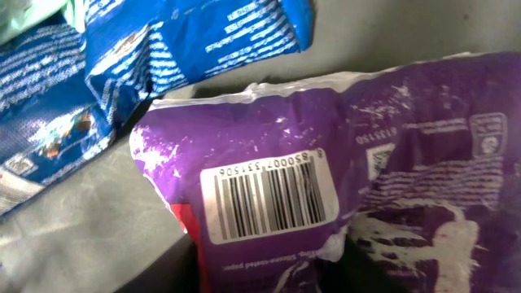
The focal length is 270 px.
Query: Which way, right or left in the image, would the purple packet at x=369, y=155 be shoved if the barcode at x=270, y=195 were pushed straight into it?
Result: Right.
Query: If the purple packet at x=369, y=155 is struck on the side facing toward the barcode at x=270, y=195, which way does it get knocked from the camera's view, left or right?
Result: Right.
